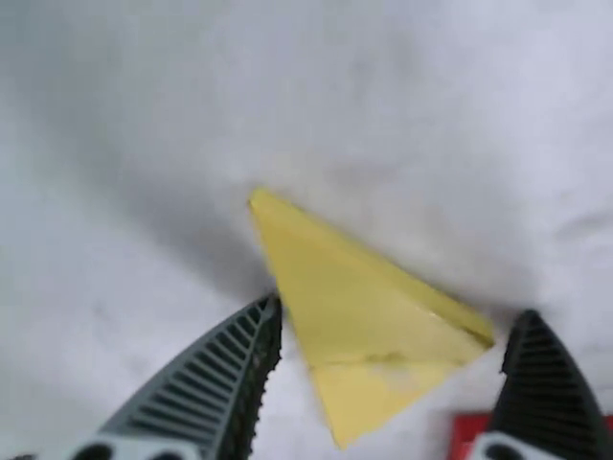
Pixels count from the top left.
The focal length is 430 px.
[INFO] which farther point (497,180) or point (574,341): point (574,341)
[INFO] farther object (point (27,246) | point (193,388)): point (27,246)
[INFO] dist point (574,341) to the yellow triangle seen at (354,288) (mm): 58
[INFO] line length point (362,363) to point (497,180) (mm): 60
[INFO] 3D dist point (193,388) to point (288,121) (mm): 56
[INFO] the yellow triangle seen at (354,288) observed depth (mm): 104
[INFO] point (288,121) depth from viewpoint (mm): 84
